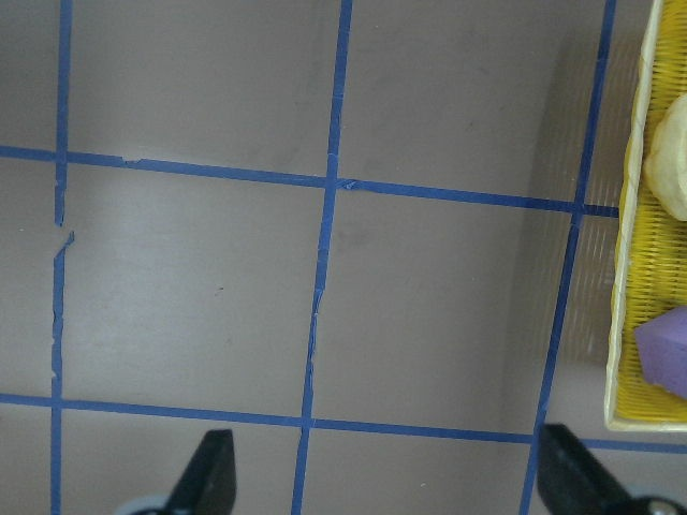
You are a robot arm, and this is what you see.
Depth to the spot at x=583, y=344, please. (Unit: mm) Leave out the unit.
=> 496
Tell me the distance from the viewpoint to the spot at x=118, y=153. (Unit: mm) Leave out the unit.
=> 450
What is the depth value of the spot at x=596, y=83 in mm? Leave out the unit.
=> 457
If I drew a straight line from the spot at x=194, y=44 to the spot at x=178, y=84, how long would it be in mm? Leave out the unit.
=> 37
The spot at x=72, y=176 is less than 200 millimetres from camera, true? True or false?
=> False
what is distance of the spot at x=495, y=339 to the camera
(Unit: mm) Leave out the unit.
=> 492
